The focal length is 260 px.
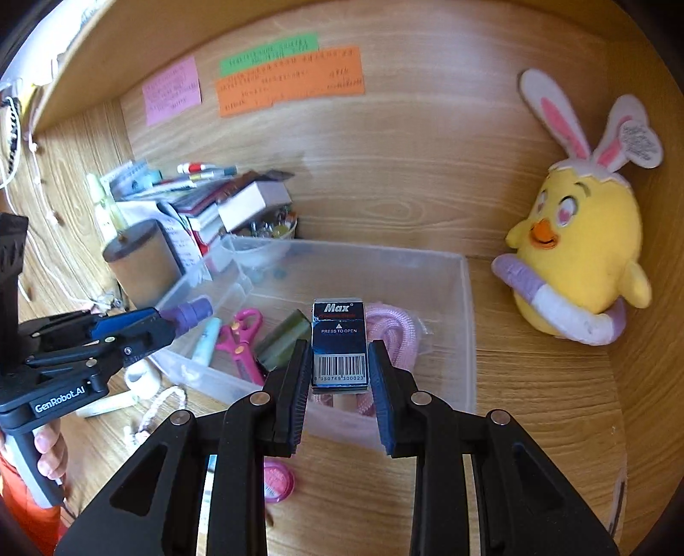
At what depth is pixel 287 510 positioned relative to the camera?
0.13m

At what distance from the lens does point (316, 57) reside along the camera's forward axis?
0.22 m

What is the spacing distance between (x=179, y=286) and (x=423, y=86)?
32.6 centimetres

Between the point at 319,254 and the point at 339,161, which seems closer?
the point at 319,254

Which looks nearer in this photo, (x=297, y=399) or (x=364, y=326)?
(x=297, y=399)

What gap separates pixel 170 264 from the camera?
30.0cm

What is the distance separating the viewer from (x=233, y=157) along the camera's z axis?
13.35 inches

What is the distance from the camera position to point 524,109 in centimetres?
18.7

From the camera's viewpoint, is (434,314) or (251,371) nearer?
(251,371)

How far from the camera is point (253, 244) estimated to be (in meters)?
0.28

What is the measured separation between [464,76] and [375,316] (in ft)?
0.89

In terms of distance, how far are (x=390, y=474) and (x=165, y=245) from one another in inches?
13.76

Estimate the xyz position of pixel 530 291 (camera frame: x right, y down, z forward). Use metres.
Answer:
(0.158, 0.005, 0.173)

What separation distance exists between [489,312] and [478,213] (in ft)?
0.42

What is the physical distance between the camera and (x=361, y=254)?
24.4 centimetres

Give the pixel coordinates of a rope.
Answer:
(393, 329)

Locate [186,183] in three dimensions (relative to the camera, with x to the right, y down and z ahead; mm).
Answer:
(-184, -124, 271)

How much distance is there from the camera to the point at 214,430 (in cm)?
6.5
